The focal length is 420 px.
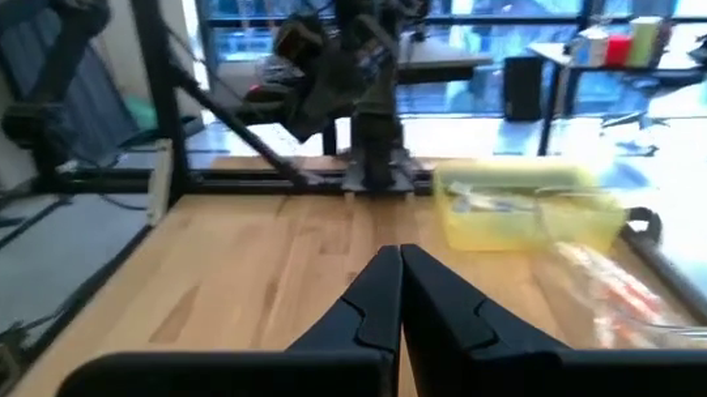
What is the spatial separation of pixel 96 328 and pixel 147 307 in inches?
2.14

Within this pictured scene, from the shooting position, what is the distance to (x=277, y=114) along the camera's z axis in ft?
3.52

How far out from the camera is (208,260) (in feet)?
1.96

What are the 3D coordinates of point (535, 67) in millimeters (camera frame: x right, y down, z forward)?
(1374, -994, 3122)

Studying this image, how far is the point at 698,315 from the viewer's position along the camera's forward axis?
470 mm

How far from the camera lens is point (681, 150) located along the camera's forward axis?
3.06m

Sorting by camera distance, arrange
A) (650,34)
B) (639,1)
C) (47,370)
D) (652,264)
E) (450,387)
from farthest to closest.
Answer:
(639,1) > (650,34) > (652,264) > (47,370) > (450,387)

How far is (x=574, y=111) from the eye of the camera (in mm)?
3553

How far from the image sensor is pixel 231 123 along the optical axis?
0.71m

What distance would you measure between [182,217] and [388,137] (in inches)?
14.41

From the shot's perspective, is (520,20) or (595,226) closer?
(595,226)

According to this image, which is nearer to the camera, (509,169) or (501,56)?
(509,169)

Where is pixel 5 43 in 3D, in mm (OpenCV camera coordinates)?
(-1857, -828, 2270)

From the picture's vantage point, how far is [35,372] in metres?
0.44

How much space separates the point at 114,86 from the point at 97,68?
0.18 m

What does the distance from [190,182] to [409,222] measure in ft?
1.31

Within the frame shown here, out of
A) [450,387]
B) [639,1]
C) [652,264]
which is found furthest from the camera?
[639,1]

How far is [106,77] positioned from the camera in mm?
2951

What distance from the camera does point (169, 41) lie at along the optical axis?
26.16 inches

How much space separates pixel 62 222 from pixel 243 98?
176.0 centimetres

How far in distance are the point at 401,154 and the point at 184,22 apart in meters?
3.05

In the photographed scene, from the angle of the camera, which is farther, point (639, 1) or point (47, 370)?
point (639, 1)

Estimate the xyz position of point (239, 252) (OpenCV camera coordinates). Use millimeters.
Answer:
(-162, 77, 612)
